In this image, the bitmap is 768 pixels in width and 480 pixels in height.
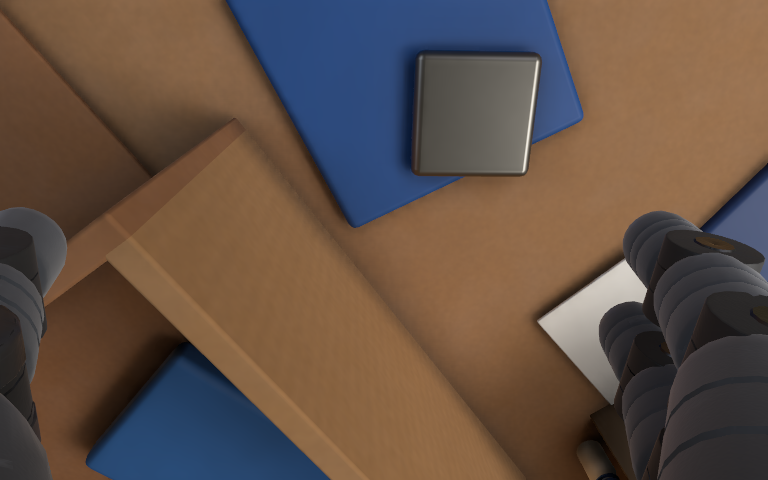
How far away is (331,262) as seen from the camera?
384 millimetres

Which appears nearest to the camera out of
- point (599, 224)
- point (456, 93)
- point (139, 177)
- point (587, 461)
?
point (456, 93)

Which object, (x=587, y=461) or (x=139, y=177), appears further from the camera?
(x=587, y=461)

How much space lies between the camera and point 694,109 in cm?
40.4

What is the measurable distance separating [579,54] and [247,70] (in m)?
0.244

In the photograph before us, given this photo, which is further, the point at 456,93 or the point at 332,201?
the point at 332,201

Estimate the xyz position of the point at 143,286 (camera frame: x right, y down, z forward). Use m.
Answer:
(-0.091, 0.018, 0.195)

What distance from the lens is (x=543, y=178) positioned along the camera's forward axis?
0.419 meters

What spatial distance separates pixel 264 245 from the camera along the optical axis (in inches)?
11.50

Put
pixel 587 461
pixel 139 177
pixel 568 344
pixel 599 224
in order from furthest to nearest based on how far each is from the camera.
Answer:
pixel 587 461 → pixel 568 344 → pixel 599 224 → pixel 139 177

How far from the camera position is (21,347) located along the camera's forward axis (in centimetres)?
8.8

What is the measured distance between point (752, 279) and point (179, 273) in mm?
183

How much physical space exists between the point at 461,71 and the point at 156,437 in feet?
1.279

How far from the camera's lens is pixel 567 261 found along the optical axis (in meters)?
0.448

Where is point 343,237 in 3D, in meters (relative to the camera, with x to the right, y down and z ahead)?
(-0.034, -0.002, 0.429)

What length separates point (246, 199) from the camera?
0.309m

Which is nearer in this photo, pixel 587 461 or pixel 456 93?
pixel 456 93

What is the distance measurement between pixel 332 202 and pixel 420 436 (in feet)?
0.620

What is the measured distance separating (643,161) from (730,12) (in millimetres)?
119

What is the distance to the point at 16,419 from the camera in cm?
7.4

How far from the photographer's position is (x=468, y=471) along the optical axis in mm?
379

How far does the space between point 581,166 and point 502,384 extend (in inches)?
8.52

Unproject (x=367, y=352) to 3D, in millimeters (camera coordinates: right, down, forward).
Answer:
(-11, 73, 338)
